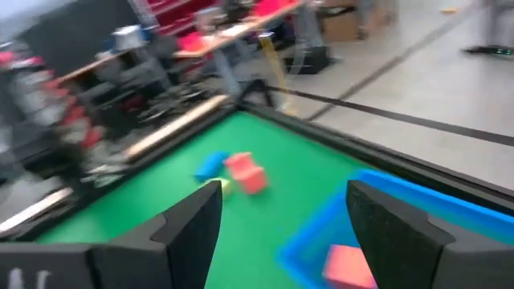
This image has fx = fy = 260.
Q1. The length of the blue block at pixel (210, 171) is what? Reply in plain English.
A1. It's about 0.064 m long.

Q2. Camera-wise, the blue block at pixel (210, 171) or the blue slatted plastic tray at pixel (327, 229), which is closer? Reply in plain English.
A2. The blue slatted plastic tray, I think.

